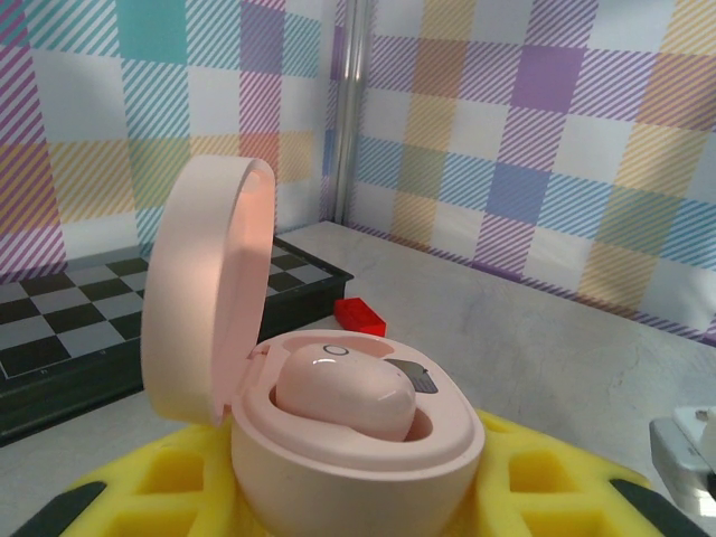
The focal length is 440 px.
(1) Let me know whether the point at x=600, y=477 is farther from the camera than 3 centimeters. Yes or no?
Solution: Yes
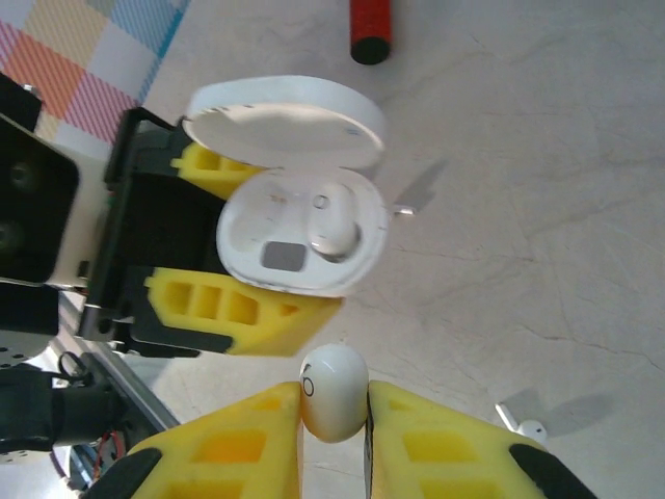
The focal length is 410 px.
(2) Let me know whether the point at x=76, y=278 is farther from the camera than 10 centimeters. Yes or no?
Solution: Yes
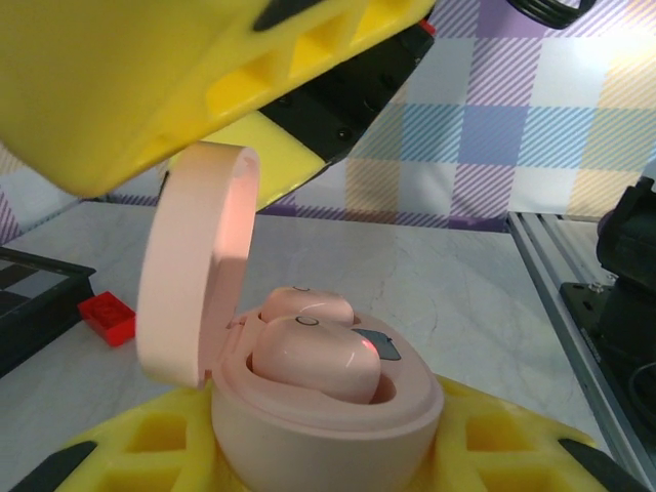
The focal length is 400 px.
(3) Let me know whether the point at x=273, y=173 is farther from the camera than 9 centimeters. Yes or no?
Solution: Yes
